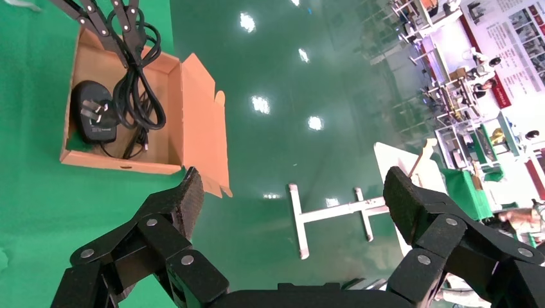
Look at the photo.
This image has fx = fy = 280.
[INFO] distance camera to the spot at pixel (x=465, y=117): 472.4cm
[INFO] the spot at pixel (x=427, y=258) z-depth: 8.0cm
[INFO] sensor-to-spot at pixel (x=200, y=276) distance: 7.5cm
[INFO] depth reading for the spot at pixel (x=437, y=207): 10.8cm
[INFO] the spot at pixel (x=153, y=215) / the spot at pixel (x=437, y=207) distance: 10.7cm
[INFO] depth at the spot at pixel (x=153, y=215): 10.1cm
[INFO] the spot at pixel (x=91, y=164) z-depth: 42.5cm
